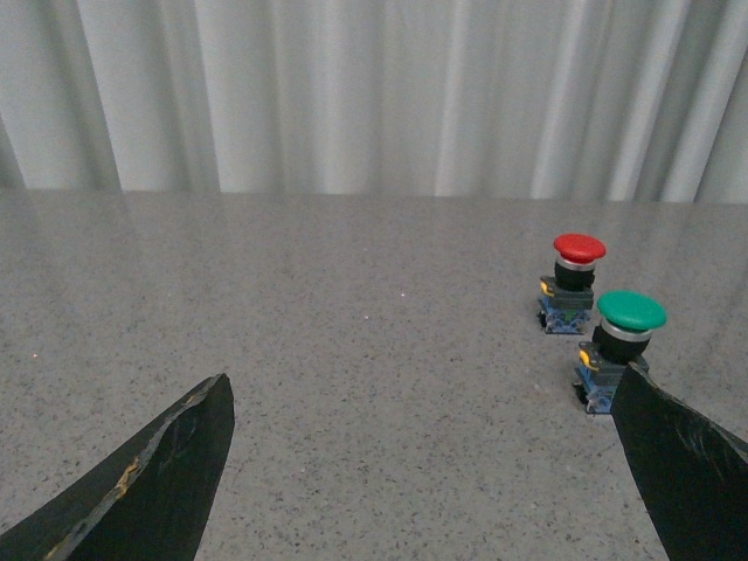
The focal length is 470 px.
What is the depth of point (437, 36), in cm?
59.3
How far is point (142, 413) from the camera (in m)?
0.301
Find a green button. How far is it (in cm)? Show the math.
Pixel: (632, 310)
Edge pixels: (601, 310), (665, 310)
Size in the image = 665 - 601 = 64 px
Physical size: about 3.6 cm
Depth = focal length * physical size / size in the image = 470 * 3.6 / 64 = 26.4 cm
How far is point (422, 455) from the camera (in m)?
0.272
